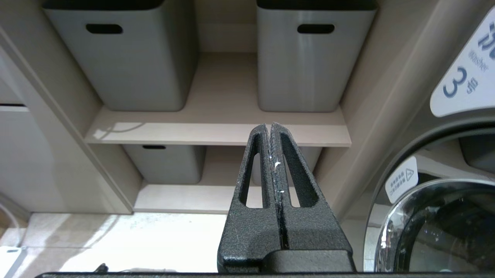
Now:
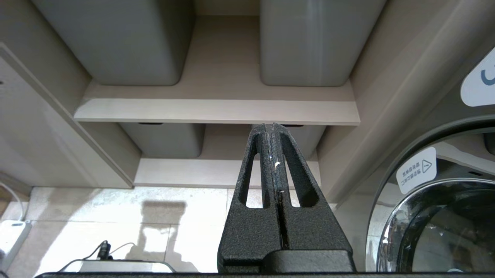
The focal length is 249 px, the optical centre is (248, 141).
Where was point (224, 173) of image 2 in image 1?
[223, 199]
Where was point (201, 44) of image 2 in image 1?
[204, 75]
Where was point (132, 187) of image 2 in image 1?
[132, 213]
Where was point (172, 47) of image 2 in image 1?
[178, 76]
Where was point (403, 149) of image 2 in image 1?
[389, 162]
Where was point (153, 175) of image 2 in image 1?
[153, 201]
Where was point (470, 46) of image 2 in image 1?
[435, 69]
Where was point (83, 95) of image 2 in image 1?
[93, 120]
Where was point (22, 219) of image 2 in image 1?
[18, 245]
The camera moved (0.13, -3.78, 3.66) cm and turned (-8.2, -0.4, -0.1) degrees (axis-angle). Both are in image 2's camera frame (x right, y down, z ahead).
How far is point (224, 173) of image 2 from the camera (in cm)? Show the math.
In image 1: (223, 199)
Lens distortion: small
Without the rotation = (223, 199) rotated by (8.2, 0.4, 0.1) degrees = (225, 162)
Disparity in y = 162 − 173 = -11 px
Pixels from centre = 162 − 141 = 21 px
Depth = (focal length × move down − pixels from centre × move ahead) ÷ disparity = (249 × (-3.78) − 21 × 3.66) ÷ (-11) = (-941.22 − 76.86) ÷ (-11) = -1018.08 ÷ (-11) = 92.6 cm
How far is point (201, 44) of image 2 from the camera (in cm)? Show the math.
In image 1: (204, 75)
Lens distortion: small
Without the rotation = (204, 75) rotated by (8.2, 0.4, 0.1) degrees = (204, 35)
Disparity in y = 35 − 44 = -9 px, too small to triangulate
Depth by eye ≈ 72.8 cm
